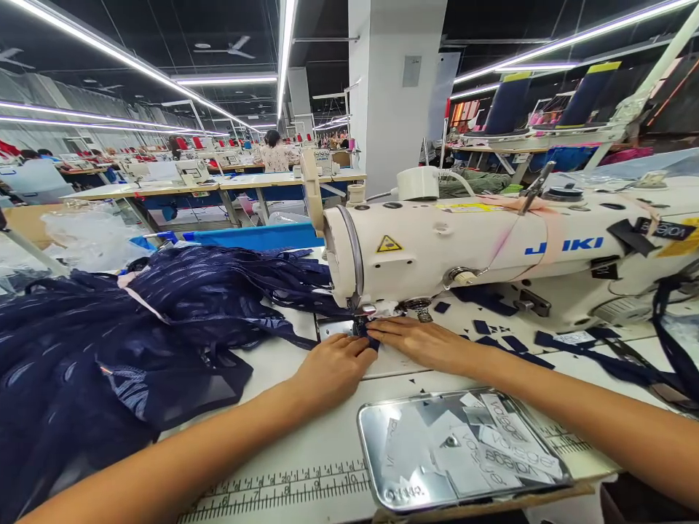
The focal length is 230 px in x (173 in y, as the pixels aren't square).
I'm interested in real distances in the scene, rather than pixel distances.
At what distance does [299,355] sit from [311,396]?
0.095 meters

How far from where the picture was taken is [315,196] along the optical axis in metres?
0.220

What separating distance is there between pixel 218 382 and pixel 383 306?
246 millimetres

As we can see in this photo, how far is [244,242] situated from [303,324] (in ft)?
1.746

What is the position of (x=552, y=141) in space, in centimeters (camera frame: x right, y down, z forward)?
(39.7, -31.7, 50.0)

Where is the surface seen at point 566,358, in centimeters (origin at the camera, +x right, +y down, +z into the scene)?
(27.2, 16.2, 32.2)

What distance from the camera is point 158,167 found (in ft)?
5.233

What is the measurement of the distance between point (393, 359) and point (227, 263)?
0.310 m

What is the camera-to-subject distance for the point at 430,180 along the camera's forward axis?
24.3 cm

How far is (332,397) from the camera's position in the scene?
0.233 m

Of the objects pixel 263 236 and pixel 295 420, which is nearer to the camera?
pixel 295 420

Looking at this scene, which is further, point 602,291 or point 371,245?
point 602,291

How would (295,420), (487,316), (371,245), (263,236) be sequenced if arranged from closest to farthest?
(371,245)
(295,420)
(487,316)
(263,236)

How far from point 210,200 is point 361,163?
141.5 cm

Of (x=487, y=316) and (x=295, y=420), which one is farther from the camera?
(x=487, y=316)

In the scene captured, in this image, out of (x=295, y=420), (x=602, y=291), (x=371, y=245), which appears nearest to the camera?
(x=371, y=245)

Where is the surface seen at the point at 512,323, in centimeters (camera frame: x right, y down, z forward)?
(24.2, 12.3, 37.5)

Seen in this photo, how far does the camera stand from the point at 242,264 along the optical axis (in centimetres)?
37.0

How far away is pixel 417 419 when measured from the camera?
9.75 inches

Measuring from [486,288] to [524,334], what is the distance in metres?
0.111

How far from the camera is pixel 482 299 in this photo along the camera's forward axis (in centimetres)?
42.0

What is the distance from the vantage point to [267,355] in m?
0.312

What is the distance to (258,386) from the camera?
0.890 feet
